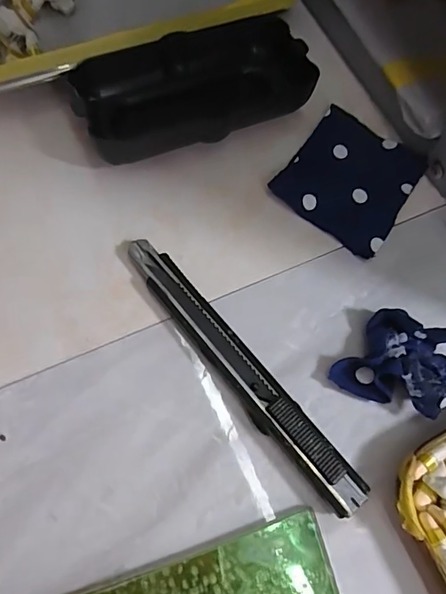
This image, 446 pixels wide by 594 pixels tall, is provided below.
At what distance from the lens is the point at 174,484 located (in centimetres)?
16.8

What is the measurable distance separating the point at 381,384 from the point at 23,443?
13.9 cm

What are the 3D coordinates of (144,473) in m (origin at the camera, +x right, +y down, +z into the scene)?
(-0.029, 0.065, 0.168)

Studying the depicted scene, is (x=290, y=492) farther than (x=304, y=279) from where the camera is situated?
No

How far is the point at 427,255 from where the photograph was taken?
21.5 cm

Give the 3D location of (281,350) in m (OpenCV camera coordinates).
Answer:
(0.025, 0.022, 0.191)

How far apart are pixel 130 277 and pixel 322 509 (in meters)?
0.121

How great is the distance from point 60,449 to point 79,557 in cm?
3.7

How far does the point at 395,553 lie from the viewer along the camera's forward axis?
165 millimetres

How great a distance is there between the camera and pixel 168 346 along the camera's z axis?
18.8cm

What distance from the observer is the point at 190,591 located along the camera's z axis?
0.504ft

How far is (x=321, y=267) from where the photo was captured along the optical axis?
207 millimetres

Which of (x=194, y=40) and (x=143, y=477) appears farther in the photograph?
(x=194, y=40)

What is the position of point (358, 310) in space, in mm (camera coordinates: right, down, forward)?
(60, 6, 201)

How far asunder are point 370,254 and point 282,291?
0.153 feet

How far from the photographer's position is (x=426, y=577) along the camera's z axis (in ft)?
0.536

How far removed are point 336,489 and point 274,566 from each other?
0.110ft

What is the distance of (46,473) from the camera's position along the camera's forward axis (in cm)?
16.5

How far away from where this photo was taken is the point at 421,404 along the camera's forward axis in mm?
175

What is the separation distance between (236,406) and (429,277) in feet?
0.356

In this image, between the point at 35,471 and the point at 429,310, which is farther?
the point at 429,310
